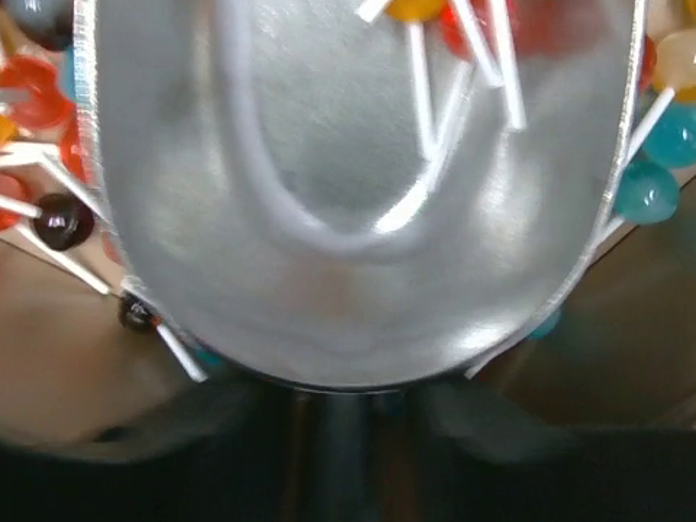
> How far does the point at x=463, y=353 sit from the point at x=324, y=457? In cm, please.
3.3
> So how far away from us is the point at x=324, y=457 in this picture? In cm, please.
10.8
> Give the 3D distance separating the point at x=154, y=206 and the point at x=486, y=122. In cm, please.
5.8
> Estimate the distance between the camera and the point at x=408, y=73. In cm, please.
10.2
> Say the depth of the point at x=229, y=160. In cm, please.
9.8
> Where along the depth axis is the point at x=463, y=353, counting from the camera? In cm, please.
10.1
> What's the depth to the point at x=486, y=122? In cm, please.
10.1
